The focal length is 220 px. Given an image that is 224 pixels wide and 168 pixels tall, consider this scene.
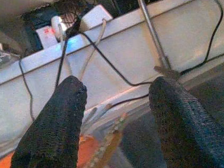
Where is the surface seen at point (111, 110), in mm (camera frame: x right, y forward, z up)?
(-3, 587, -71)

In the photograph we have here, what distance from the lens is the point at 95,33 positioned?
1.795 feet

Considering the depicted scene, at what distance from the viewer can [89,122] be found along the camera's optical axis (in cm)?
56.5

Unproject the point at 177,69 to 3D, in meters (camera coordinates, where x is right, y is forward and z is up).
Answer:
(0.199, 0.660, 0.046)

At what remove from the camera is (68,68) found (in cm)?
54.1

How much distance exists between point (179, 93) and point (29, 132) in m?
0.056

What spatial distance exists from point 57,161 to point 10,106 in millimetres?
521

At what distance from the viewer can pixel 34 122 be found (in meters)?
0.072

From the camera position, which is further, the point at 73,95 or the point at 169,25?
the point at 169,25

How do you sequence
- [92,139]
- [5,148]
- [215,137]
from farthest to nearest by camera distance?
[5,148] > [92,139] > [215,137]

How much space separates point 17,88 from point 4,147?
150 millimetres

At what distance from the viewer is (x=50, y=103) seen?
3.11 inches

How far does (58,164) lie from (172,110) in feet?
0.141

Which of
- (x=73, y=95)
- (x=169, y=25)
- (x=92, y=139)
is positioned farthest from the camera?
(x=169, y=25)

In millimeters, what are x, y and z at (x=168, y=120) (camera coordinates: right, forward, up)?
(21, 80, -13)

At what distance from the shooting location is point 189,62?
0.670m

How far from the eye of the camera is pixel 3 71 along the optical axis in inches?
20.19

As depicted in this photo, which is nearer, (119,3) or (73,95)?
(73,95)

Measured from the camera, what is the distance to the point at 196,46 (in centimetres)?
67.4

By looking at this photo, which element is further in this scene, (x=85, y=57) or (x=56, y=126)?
(x=85, y=57)

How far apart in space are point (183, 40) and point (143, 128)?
1.031 ft

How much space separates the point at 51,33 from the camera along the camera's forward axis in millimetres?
588

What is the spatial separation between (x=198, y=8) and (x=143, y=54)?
23.3 centimetres
